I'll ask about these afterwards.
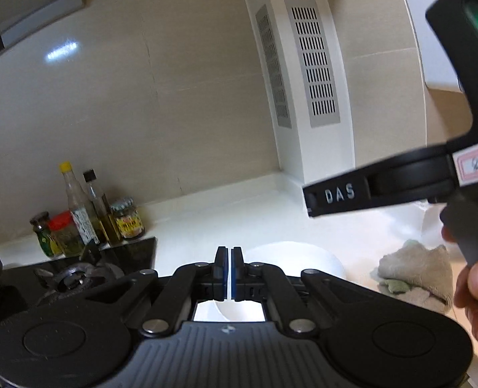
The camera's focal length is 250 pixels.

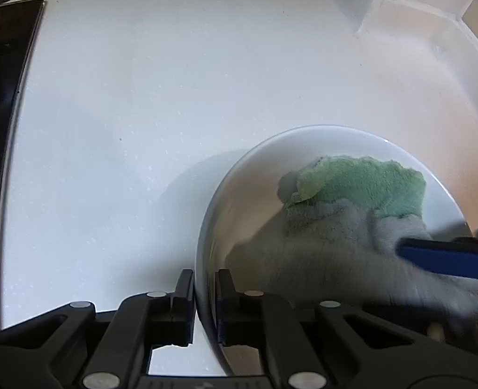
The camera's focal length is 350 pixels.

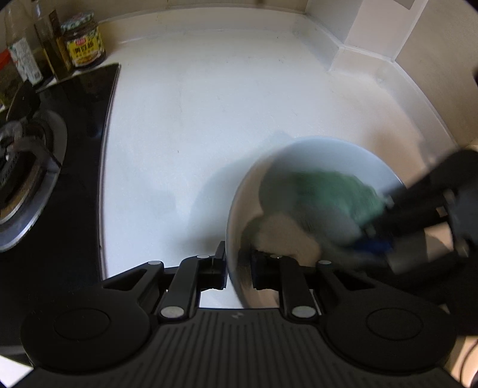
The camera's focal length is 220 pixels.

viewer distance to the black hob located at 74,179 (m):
0.178
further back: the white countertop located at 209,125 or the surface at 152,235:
white countertop located at 209,125
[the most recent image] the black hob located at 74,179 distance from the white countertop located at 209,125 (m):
0.153
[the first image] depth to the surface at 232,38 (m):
0.516
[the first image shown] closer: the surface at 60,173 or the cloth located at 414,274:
cloth located at 414,274
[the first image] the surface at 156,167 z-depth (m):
0.599
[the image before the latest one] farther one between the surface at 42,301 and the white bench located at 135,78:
white bench located at 135,78
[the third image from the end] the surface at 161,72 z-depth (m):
0.527
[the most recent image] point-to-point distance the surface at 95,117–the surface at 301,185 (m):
0.240
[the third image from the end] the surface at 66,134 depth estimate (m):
0.531
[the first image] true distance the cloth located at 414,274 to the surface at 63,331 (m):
0.357
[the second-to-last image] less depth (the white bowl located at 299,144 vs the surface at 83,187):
white bowl located at 299,144
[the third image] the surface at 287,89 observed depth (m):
0.273
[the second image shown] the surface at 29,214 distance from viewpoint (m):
0.189
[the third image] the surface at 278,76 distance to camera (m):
0.283
